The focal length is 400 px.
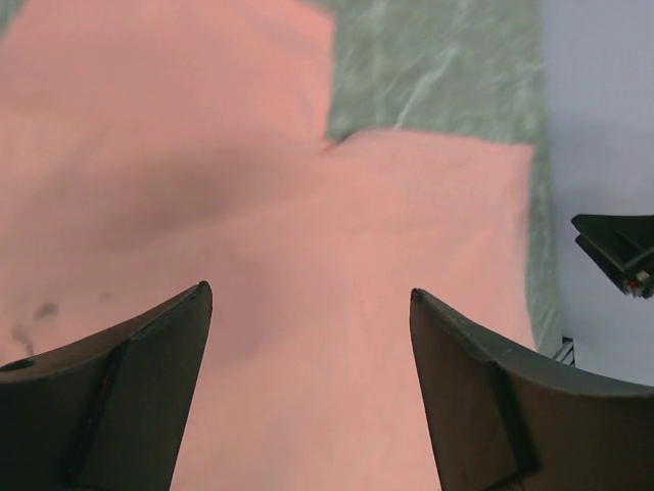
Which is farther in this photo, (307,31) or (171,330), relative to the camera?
(307,31)

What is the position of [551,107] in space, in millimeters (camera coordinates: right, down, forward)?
(369, -229, 647)

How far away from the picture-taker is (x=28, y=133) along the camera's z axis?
0.214 meters

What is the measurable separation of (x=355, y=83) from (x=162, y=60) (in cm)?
17.3

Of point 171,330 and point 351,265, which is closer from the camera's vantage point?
point 171,330

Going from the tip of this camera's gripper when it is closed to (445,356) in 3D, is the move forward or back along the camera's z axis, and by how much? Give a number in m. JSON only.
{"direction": "back", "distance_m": 0.043}

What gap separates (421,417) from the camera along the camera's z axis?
458 millimetres

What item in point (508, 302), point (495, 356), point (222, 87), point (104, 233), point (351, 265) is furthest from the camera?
point (508, 302)

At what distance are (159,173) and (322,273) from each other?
0.157 meters

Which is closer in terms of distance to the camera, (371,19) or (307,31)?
(307,31)

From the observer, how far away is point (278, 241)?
0.321 metres

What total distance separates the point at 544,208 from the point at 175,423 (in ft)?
2.197

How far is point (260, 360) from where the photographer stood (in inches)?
12.41

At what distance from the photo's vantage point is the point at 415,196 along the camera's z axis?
42.8 cm

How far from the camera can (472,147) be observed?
49.5 centimetres

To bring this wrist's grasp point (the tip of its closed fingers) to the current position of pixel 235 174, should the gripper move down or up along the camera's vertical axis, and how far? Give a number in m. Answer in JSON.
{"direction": "up", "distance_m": 0.072}

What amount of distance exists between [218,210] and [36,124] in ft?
0.377

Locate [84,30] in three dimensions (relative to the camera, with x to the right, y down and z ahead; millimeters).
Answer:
(-139, -125, 228)

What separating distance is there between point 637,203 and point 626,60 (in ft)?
0.680

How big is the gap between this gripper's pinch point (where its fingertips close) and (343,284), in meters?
0.221

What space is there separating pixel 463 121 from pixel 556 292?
39.6 cm

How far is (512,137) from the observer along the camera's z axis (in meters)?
0.560

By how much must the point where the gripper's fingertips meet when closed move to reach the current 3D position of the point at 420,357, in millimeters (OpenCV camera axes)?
(38, 19, -15)

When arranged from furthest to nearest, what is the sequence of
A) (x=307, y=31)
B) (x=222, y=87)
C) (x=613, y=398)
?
(x=307, y=31)
(x=222, y=87)
(x=613, y=398)

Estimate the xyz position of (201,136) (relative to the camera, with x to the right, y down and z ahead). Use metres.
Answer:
(-0.086, -0.077, 0.276)

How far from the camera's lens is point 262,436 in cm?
32.1

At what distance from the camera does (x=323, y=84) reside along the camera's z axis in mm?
341
